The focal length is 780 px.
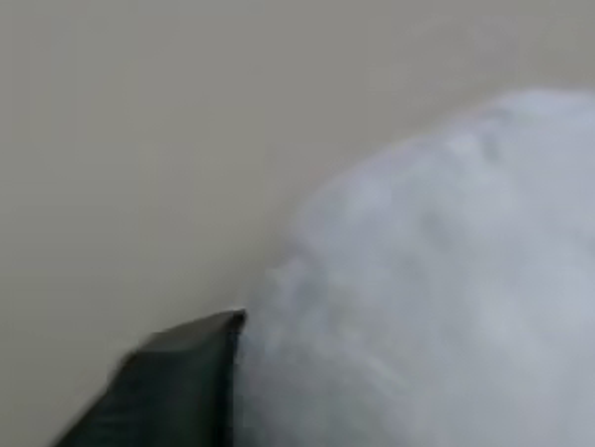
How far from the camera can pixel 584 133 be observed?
83mm

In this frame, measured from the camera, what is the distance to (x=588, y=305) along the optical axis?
0.07 m

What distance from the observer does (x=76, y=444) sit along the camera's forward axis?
7.0 cm

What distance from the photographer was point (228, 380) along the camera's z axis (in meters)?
0.08

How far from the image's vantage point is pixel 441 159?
0.266 ft

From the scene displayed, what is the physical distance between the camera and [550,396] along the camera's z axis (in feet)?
0.21

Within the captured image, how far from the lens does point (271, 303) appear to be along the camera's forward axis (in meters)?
0.08

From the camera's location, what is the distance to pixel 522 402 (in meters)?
0.06

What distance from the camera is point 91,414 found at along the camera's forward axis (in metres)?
0.07
